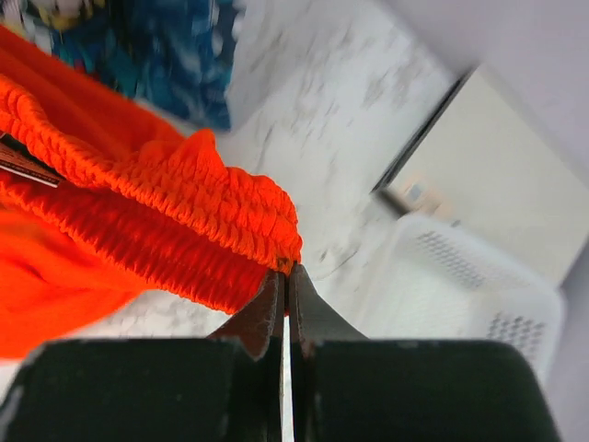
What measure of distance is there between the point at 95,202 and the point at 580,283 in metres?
0.660

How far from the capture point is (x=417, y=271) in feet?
1.714

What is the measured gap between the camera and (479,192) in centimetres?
51.1

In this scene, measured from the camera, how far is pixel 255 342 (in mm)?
74

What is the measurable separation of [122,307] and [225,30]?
32.1cm

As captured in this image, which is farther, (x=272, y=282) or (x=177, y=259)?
(x=177, y=259)

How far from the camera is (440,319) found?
0.529m

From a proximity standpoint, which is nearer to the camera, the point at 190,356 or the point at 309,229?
the point at 190,356

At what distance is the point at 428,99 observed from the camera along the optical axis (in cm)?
54.6

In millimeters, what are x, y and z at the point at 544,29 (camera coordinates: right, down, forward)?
(303, -232, 429)

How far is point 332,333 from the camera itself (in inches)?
3.09

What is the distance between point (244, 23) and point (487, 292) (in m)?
0.513

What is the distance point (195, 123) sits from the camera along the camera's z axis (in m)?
0.449

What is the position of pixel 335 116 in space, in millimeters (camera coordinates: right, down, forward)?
(60, -148, 505)

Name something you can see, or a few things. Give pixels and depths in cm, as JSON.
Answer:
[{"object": "white basket", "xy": [460, 276], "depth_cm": 50.9}]

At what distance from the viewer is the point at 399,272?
1.692 feet

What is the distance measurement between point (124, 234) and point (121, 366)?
130mm
